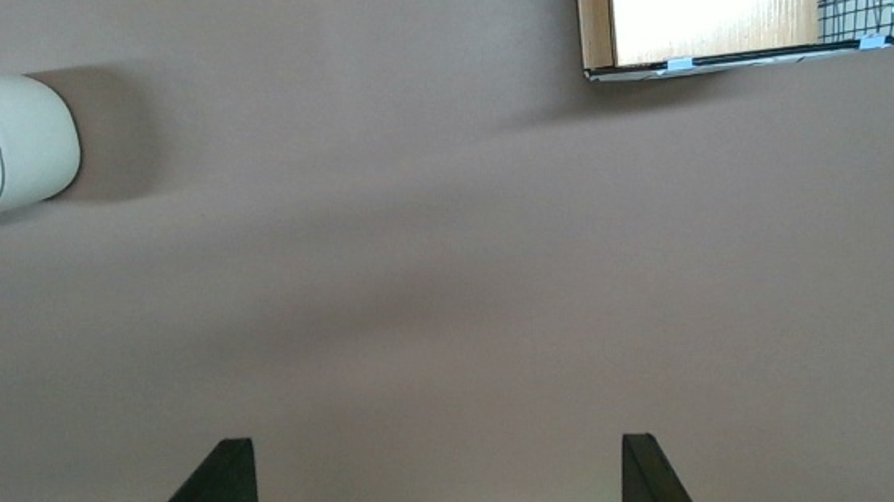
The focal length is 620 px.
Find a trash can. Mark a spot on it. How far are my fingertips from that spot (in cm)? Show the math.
Where the fingertips would meet: at (445, 429), depth ≈ 15.5 cm
Trash can: at (21, 148), depth ≈ 53.9 cm
Ahead = object depth - fingertip depth = 53.9 - 15.5 = 38.4 cm
Right of the fingertips ≈ -39.7 cm
Down from the fingertips ≈ -11.4 cm
Straight-line distance = √(ahead² + right² + down²) = √(38.4² + (-39.7)² + (-11.4)²) = 56.4 cm
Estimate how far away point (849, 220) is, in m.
0.658
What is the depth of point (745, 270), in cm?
66.9
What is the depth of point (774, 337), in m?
0.687
